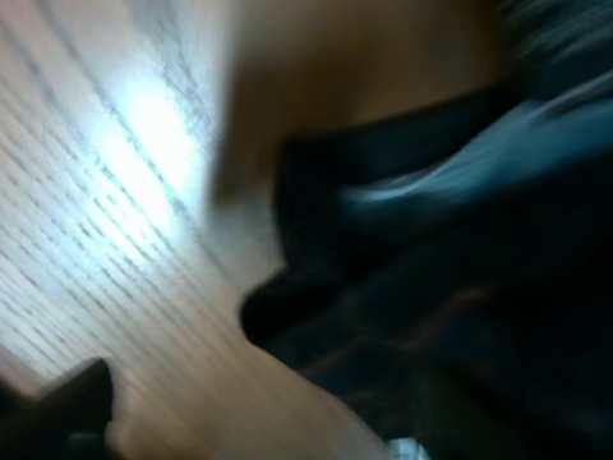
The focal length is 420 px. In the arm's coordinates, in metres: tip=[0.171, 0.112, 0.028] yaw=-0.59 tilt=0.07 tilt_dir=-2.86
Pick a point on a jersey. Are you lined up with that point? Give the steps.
Jersey: pixel (494, 254)
Where the gripper would land: (272, 275)
Offset right in the image ≈ 0.064 m
Offset up in the image ≈ 0.012 m
Image right, in the arm's axes = (cos(yaw), sin(yaw)) = (cos(-0.59), sin(-0.59)) = (0.831, -0.556)
Image up, in the arm's axes = (-sin(yaw), cos(yaw)) = (0.556, 0.831)
Move = offset right × image right + offset up × image up = 0.064 × (0.831, -0.556) + 0.012 × (0.556, 0.831) = (0.060, -0.026) m
Target = tip + move = (0.171, 0.112) + (0.060, -0.026) = (0.231, 0.086) m
Length of the move = √(0.060² + (-0.026)²) = 0.065 m
Lined up (within 0.02 m)? 0.065 ≥ 0.02, so no
